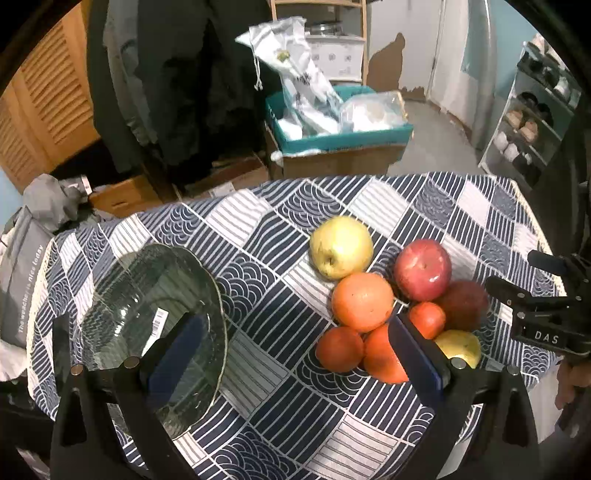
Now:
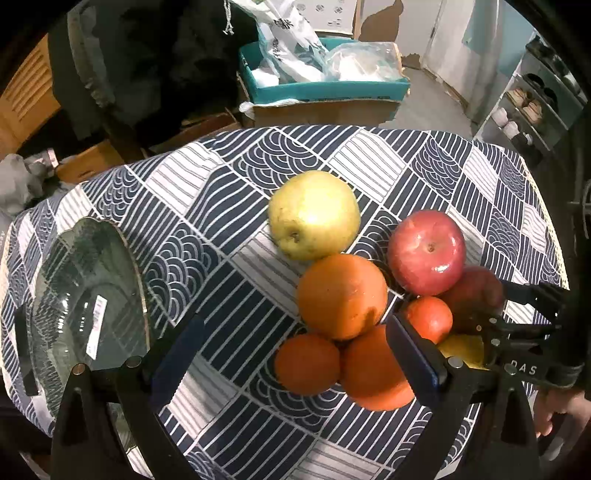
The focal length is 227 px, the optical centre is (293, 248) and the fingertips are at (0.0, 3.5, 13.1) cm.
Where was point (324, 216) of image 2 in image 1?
[349, 247]
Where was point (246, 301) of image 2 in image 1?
[294, 308]
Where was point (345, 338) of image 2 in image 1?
[366, 330]
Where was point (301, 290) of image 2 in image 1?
[333, 299]
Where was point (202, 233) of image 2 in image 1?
[260, 260]
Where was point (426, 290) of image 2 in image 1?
[422, 296]
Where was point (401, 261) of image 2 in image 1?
[403, 276]
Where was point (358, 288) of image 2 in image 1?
[374, 294]
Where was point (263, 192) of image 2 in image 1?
[302, 231]
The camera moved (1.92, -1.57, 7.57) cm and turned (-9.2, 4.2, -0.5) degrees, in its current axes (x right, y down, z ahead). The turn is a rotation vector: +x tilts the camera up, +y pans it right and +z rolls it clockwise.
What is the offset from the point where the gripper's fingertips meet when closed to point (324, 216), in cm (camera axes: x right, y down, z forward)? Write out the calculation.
In image 1: (349, 247)
Lens distortion: small
Without the rotation = (349, 247) rotated by (9.2, -4.2, 0.5) degrees = (332, 211)
Disparity in x = 332 - 324 = 8 px, too small to triangulate
Depth ≈ 14.7 cm
Right of the camera = (x - centre x) × depth / focal length = (324 - 293) × 14.7 / 227 = 2.0 cm
Down from the camera = (y - centre y) × depth / focal length = (216 - 248) × 14.7 / 227 = -2.1 cm
From the fingertips = (right, down, depth) - fingertips = (2.0, -2.1, 14.7) - (0.0, 3.5, 13.1) = (2.0, -5.6, 1.6) cm
Between the fingers? no
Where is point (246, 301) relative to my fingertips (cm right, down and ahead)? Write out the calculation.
In image 1: (294, 308)
Lens distortion: small
Without the rotation = (294, 308) rotated by (9.2, -4.2, 0.5) degrees = (277, 270)
Disparity in x = 277 - 246 = 31 px
Pixels from centre = 277 - 293 = -16 px
Depth = (focal length × move right - pixels from centre × move ahead) / disparity = (227 × 1.92 - (-16) × 7.57) / 31 = (435.84 - (-121.12)) / 31 = 556.96 / 31 = 18.0 cm
Right of the camera ≈ -3.9 cm
Down from the camera ≈ 4.3 cm
From the fingertips = (right, down, depth) - fingertips = (-3.9, 4.3, 18.0) - (0.0, 3.5, 13.1) = (-3.9, 0.8, 4.9) cm
Between the fingers? no
